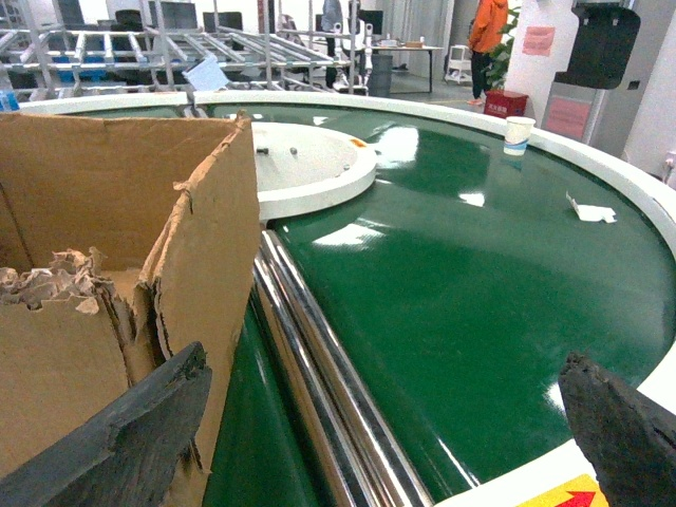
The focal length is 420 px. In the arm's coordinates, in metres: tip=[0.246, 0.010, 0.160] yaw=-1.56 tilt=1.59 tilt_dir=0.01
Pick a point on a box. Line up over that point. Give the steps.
Box: at (202, 244)
Spot straight below the gripper: below the picture
Offset right in the picture ≈ -0.098 m
Offset up in the picture ≈ 0.152 m
Picture right, in the arm's axes = (cos(yaw), sin(yaw)) = (cos(-1.56), sin(-1.56)) = (0.011, -1.000)
Picture up, in the arm's axes = (-sin(yaw), cos(yaw)) = (1.000, 0.011)
Move = offset right · picture right + offset up · picture up = -0.098 · (0.011, -1.000) + 0.152 · (1.000, 0.011) = (0.151, 0.100) m
New position = tip + move = (0.246, 0.010) + (0.151, 0.100) = (0.397, 0.110) m
Length of the move = √(0.151² + 0.100²) = 0.181 m
Lined up to begin with (within 0.02 m)? 0.181 ≥ 0.02, so no
